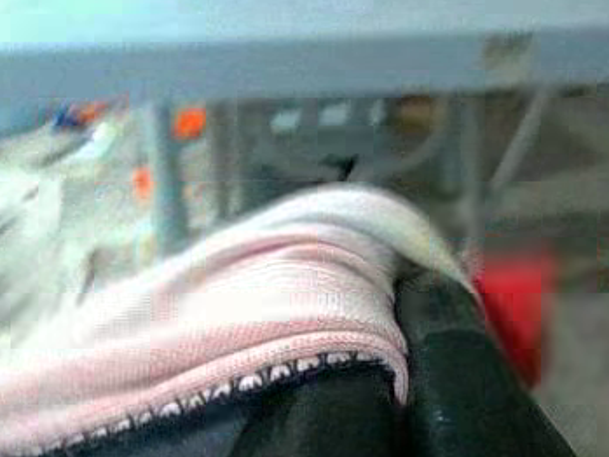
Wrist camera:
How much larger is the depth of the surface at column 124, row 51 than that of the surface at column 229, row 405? 35.6 centimeters
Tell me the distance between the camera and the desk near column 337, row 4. 48.8 centimeters
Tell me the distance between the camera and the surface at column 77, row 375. 7.6 centimeters
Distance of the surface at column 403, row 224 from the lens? 10.6 centimeters
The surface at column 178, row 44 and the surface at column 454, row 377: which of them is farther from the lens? the surface at column 178, row 44
